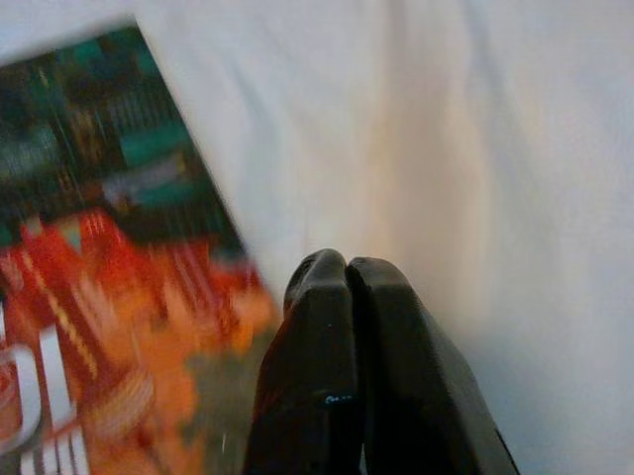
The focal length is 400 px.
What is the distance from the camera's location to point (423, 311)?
71mm

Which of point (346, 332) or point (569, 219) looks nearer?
point (346, 332)

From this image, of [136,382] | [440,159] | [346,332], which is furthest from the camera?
[440,159]

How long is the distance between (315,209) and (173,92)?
7.9 cm

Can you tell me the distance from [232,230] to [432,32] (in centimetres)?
11.2

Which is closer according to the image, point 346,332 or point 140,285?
point 346,332

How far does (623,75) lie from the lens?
0.442ft

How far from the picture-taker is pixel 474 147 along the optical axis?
0.13m

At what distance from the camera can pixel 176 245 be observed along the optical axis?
4.78 inches

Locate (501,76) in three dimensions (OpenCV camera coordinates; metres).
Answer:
(0.066, -0.056, 0.142)

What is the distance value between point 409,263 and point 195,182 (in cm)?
7.4

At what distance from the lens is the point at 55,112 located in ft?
0.49

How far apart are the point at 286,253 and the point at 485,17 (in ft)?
0.41

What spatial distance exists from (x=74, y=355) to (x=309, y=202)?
0.259 ft

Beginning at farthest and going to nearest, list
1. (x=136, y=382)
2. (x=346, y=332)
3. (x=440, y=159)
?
(x=440, y=159) → (x=136, y=382) → (x=346, y=332)

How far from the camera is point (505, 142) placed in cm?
12.8

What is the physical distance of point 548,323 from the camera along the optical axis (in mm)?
104

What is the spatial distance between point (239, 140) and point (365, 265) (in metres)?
0.07

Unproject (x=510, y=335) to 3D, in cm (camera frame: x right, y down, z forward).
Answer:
(5.1, 2.6, 10.4)

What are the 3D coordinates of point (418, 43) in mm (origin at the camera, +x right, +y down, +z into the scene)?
(40, -75, 155)

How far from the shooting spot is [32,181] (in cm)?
13.5

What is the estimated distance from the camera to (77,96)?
152 millimetres
